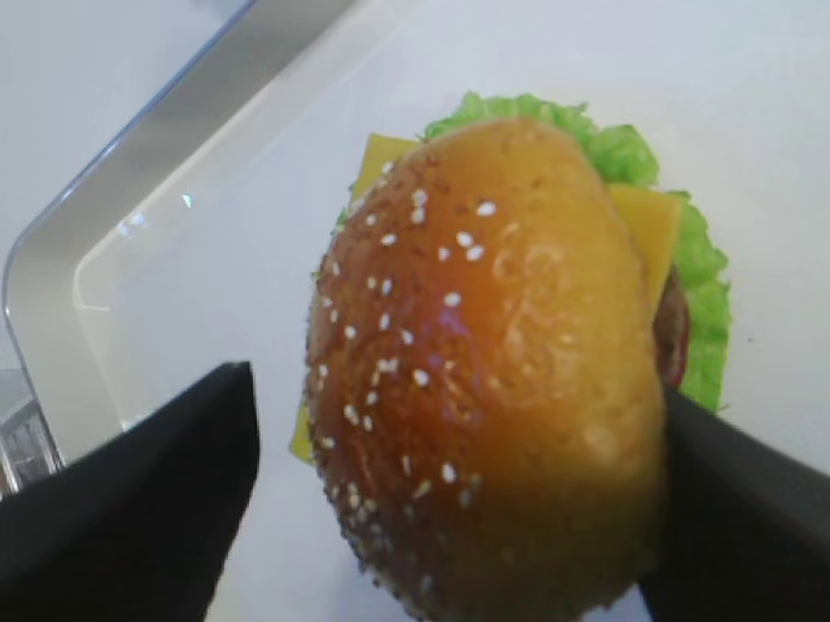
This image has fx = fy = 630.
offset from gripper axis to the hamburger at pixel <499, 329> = 0.01 m right and 0.03 m up
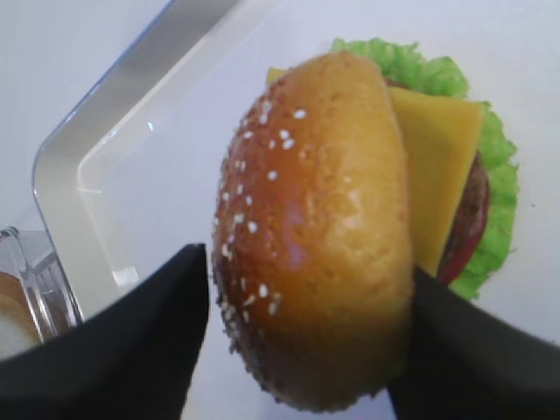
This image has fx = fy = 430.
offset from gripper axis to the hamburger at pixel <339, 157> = 0.01 m right and 0.04 m up
